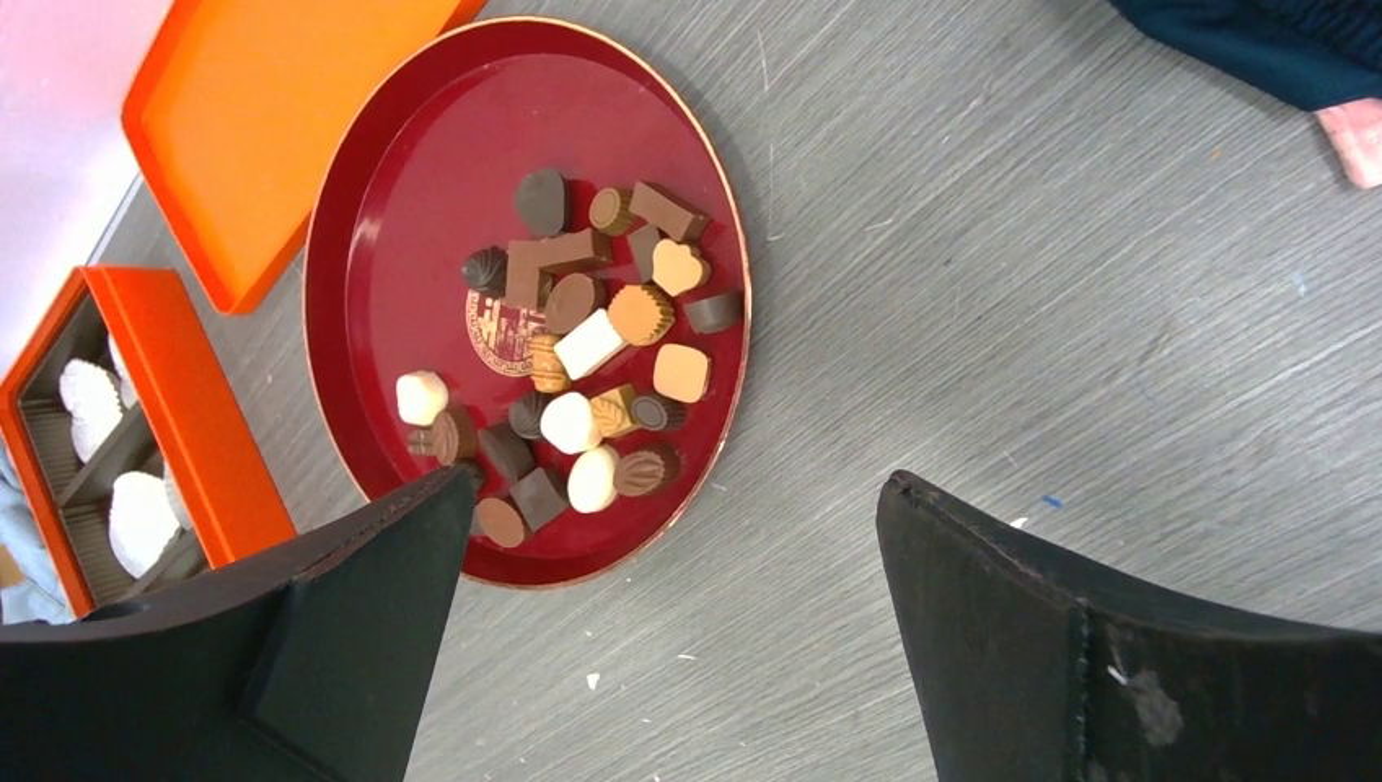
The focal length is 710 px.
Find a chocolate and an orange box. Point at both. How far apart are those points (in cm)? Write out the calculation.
Chocolate: pixel (540, 199), depth ≈ 36.0 cm
Orange box: pixel (131, 300), depth ≈ 50.1 cm
Difference in the image plane ≈ 32.5 cm
Depth difference = 50.1 - 36.0 = 14.1 cm
Distance = √(difference in the image plane² + depth difference²) = √(32.5² + 14.1²) = 35.4 cm
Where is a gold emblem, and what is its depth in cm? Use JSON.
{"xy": [501, 325], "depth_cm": 40.2}
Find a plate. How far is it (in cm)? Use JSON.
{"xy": [525, 96], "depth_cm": 38.3}
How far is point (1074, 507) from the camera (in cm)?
28.5
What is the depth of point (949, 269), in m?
0.299
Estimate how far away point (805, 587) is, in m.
0.339
